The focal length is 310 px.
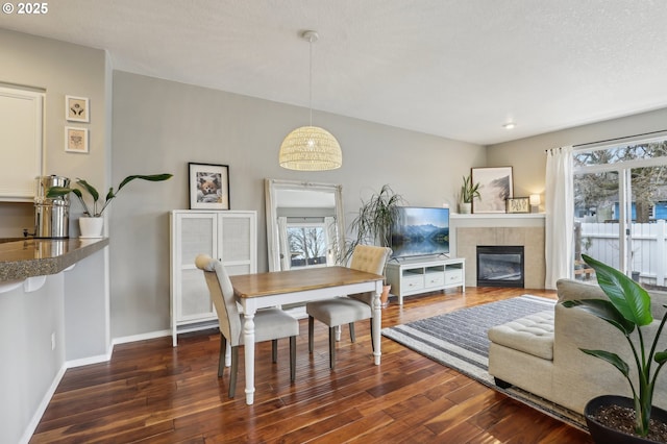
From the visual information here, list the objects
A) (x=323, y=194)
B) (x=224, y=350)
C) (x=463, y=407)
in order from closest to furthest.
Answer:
(x=463, y=407)
(x=224, y=350)
(x=323, y=194)

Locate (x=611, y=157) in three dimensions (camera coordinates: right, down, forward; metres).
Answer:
(4.32, -1.00, 4.90)

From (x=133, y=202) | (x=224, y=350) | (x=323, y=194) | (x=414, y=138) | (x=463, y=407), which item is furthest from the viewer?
(x=414, y=138)

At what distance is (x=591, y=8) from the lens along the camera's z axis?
2227mm

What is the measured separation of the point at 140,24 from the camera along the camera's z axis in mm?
2398

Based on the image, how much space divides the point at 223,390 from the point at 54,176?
2043 millimetres

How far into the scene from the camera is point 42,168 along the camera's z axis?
100 inches

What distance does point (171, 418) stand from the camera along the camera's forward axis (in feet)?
6.43

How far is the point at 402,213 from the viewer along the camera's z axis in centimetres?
484

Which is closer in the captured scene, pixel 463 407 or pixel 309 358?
pixel 463 407

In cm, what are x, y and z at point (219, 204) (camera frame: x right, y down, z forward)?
(-131, -20, 360)

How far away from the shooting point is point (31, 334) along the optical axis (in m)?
1.86

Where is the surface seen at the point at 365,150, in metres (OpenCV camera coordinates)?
(0.48, -1.09, 4.78)

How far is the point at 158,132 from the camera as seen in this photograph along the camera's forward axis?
10.9ft

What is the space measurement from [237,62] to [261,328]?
2.44 m

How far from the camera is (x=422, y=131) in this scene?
5.44 meters

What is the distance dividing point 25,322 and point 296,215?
2.71 metres

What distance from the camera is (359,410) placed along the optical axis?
6.70 feet

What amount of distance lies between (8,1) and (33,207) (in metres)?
1.49

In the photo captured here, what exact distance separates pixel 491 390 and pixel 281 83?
3.45 metres

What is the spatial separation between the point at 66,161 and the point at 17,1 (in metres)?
1.10

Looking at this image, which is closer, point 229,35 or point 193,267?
point 229,35

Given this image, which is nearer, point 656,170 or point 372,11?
point 372,11
